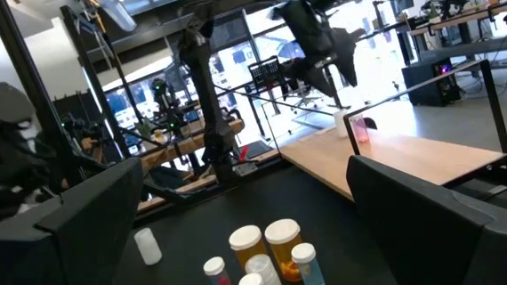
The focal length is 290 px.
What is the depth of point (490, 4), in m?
2.373
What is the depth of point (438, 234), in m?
0.069
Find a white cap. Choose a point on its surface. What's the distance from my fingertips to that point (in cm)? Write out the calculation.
Where the fingertips would meet: at (253, 174), depth ≈ 10.9 cm
White cap: at (282, 231), depth ≈ 36.8 cm
Ahead = object depth − fingertip depth = 36.8 − 10.9 = 25.9 cm
Right of the fingertips ≈ 6.1 cm
Down from the fingertips ≈ 11.6 cm
Straight-line distance = √(ahead² + right² + down²) = √(25.9² + 6.1² + 11.6²) = 29.0 cm
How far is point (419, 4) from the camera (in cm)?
336.3
